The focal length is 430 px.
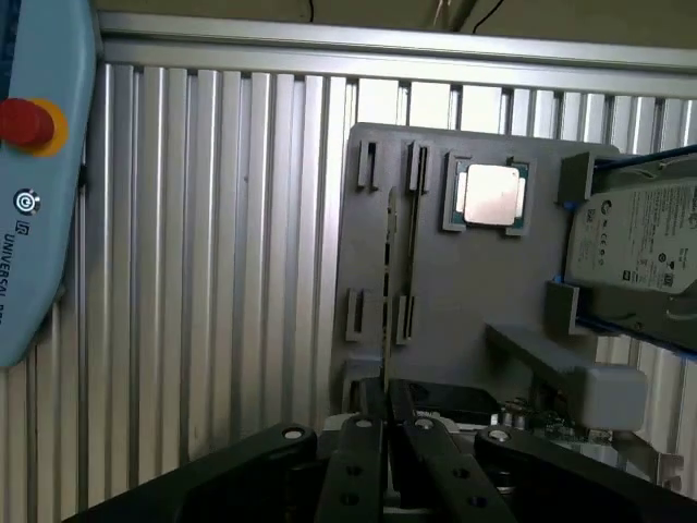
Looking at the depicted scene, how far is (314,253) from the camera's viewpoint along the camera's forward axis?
332 millimetres

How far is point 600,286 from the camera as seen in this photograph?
0.281 metres

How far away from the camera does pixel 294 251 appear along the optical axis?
0.333 metres

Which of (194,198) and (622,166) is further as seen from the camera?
(194,198)

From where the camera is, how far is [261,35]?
317 millimetres

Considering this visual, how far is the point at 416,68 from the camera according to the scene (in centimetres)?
32.3

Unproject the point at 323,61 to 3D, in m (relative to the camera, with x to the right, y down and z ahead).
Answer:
(-0.018, -0.154, 0.321)

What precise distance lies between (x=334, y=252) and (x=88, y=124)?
21.0 centimetres

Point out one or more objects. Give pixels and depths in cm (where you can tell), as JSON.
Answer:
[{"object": "hard drive", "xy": [637, 241], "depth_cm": 25.0}, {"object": "grey holder plate", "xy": [479, 295], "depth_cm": 33.0}, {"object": "ram", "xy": [389, 263]}, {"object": "slatted table", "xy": [219, 274], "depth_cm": 33.1}, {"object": "processor chip", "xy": [490, 196], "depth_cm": 31.1}]

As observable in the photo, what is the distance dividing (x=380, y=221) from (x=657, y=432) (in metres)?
0.286

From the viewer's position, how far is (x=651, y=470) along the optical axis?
8.67 inches

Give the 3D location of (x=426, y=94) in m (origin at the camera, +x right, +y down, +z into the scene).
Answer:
(0.060, -0.131, 0.325)

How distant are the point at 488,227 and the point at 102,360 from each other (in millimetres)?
316

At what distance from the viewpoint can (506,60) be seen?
0.329 meters

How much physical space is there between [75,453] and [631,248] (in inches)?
16.83

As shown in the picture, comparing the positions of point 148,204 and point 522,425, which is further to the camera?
point 148,204

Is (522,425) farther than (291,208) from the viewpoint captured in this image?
No

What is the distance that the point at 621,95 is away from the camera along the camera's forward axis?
330mm
